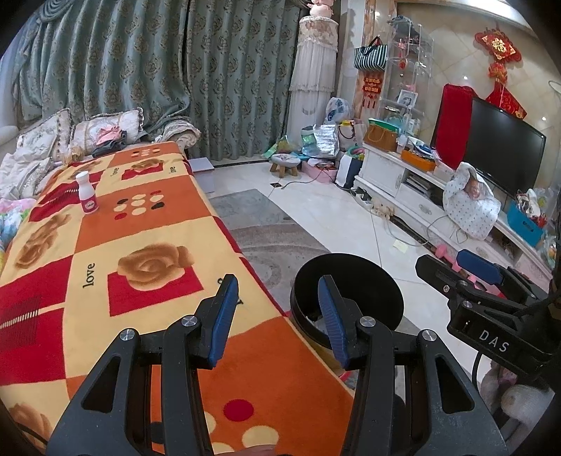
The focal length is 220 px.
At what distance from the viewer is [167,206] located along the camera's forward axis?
0.466 m

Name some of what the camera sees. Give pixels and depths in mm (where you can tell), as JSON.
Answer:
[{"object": "table", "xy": [147, 224], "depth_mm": 401}, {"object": "bin", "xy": [373, 290], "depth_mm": 401}, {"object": "pink label", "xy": [89, 205]}]

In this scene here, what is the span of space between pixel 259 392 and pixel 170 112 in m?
1.970

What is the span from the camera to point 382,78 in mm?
1507

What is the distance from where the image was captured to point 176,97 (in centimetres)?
150.1

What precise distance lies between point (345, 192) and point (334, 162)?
404mm

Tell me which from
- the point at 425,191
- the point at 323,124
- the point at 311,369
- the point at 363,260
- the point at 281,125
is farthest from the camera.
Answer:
the point at 281,125

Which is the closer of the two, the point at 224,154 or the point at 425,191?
the point at 425,191

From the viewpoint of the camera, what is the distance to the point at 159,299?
26.8 cm

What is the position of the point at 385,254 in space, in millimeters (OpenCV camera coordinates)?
(650, 153, 1193)

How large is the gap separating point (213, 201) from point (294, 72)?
169.4 centimetres

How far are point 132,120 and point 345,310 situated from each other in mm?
1778

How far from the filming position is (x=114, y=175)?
584mm

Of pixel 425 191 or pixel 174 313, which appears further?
pixel 425 191

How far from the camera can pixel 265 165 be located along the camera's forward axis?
2202mm

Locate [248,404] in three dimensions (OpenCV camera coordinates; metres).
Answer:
(-0.032, 0.187, 0.174)

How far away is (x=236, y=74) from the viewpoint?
1.735 m

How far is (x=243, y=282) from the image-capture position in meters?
0.318
